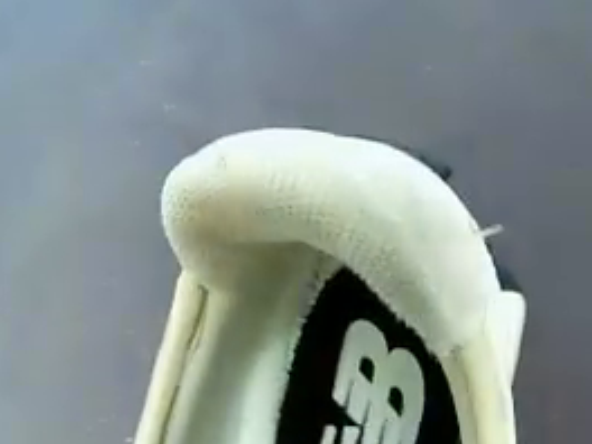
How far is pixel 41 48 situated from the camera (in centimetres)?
35.0

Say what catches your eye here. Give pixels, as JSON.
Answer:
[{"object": "black insole", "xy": [375, 380]}]

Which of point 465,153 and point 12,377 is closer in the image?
point 465,153

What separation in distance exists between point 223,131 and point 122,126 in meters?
0.076

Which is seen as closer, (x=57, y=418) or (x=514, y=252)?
(x=514, y=252)

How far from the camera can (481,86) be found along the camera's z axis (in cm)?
18.3

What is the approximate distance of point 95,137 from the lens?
0.271m

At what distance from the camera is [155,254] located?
22.3cm

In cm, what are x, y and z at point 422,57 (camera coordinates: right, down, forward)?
(5.4, -7.5, 19.8)

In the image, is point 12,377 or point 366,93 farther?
point 12,377

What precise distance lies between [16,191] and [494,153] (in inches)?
11.92

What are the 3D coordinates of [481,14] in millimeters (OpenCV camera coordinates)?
(81, -99, 194)

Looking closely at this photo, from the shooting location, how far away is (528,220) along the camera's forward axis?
15.9cm

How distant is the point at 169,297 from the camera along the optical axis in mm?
212

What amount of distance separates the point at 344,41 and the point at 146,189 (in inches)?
4.80

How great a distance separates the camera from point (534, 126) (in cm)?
16.9

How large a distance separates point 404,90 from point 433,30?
36 mm

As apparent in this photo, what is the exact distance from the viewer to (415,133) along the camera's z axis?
0.188 meters
